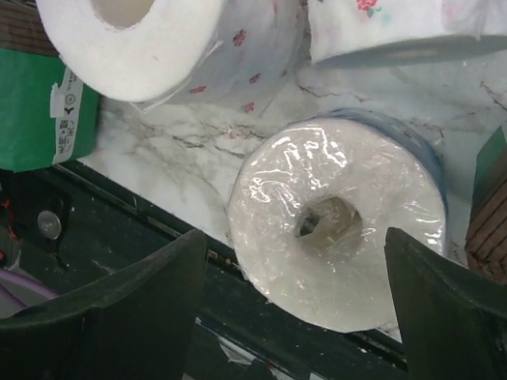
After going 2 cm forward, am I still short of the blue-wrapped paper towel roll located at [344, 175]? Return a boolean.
True
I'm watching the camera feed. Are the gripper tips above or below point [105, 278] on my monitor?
In the image, the gripper tips are above point [105, 278].
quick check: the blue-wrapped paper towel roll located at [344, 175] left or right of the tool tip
The blue-wrapped paper towel roll located at [344, 175]? right.
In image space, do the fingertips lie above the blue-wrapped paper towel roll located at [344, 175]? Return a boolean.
False.
